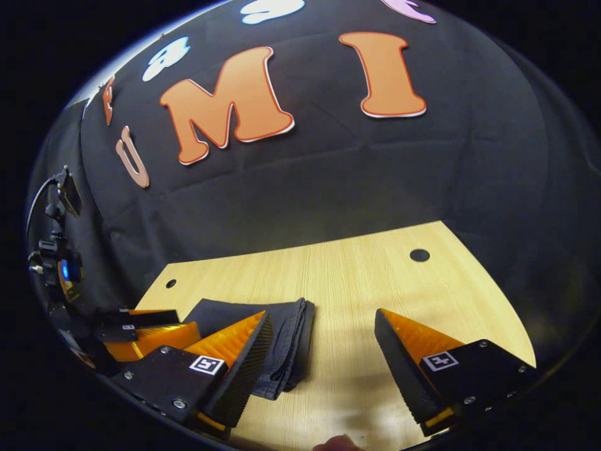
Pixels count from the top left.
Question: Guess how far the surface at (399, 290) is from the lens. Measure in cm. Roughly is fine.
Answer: 38cm from the camera.

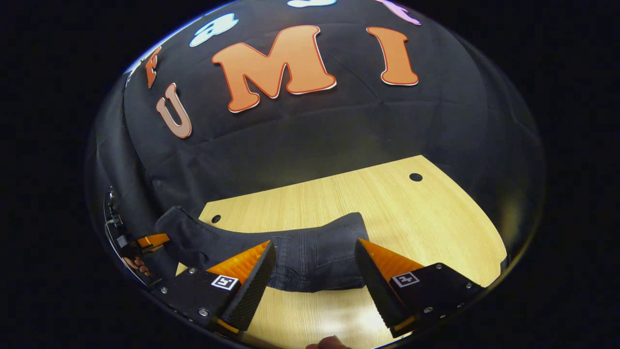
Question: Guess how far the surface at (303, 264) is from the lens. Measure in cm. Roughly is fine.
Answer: 32cm from the camera.

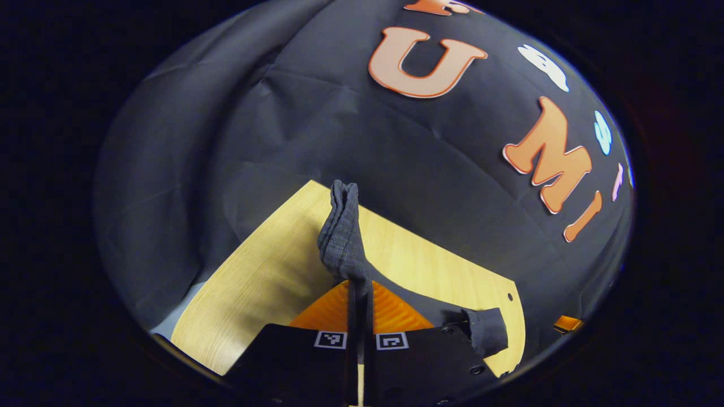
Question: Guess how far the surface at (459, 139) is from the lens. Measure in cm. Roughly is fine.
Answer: 39cm from the camera.

